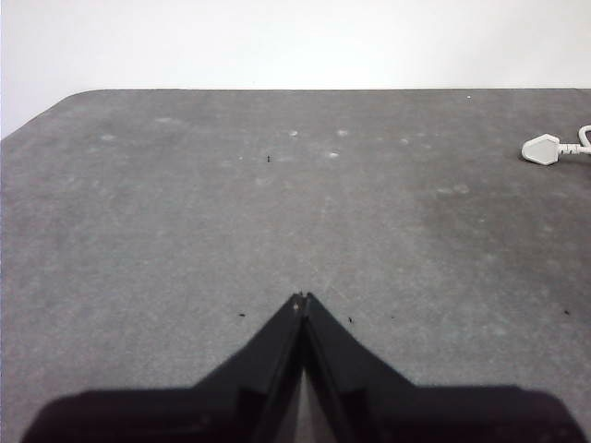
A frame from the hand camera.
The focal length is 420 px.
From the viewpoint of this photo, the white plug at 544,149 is 47 cm away.
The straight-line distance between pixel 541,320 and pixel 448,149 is 27 cm.
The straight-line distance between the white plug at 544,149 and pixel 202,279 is 40 cm.
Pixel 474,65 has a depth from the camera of 69 cm.
